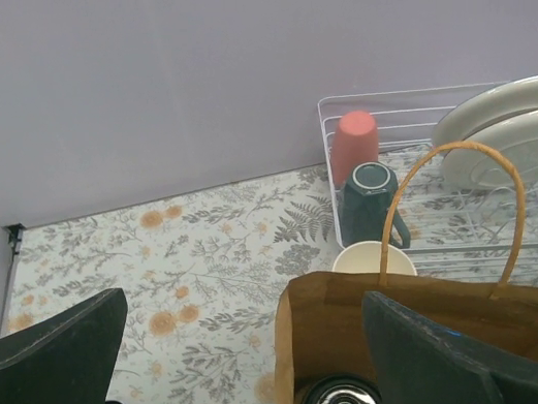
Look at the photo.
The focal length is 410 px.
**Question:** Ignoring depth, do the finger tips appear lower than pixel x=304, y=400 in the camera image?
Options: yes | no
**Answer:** no

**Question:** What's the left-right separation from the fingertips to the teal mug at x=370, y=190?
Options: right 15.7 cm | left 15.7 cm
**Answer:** right 15.7 cm

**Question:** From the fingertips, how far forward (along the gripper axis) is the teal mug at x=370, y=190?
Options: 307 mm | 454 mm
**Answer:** 307 mm

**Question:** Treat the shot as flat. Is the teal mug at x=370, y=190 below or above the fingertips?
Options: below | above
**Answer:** above

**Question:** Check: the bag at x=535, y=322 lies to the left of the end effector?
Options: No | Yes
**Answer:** No

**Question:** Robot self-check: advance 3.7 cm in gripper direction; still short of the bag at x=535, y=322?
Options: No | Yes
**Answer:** Yes

